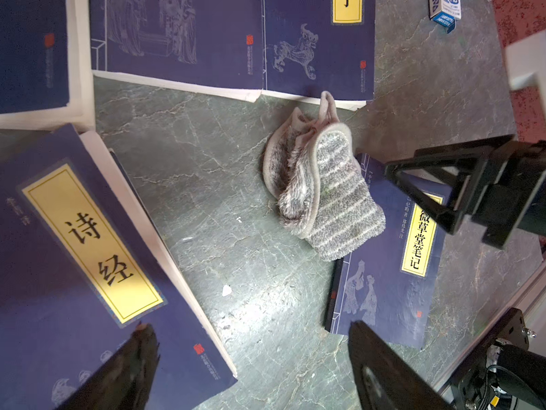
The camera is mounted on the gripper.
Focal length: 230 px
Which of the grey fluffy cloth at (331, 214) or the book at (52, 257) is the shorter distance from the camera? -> The book is closest.
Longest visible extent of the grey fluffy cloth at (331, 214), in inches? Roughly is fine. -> My estimate is 5 inches.
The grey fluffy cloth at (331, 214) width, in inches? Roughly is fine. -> The grey fluffy cloth at (331, 214): about 3 inches.
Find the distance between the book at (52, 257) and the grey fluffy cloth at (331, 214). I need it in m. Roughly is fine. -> 0.20 meters or so.
